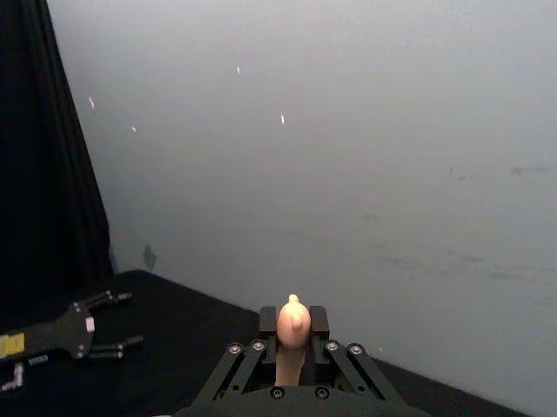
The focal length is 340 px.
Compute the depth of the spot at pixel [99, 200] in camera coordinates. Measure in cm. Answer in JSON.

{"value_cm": 96.5}

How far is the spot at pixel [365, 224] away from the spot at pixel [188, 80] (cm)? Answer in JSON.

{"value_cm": 40.9}

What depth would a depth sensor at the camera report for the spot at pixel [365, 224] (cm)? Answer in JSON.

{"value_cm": 46.9}

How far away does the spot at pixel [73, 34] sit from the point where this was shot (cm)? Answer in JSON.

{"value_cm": 83.6}

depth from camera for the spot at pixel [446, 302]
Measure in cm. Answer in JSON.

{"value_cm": 42.6}

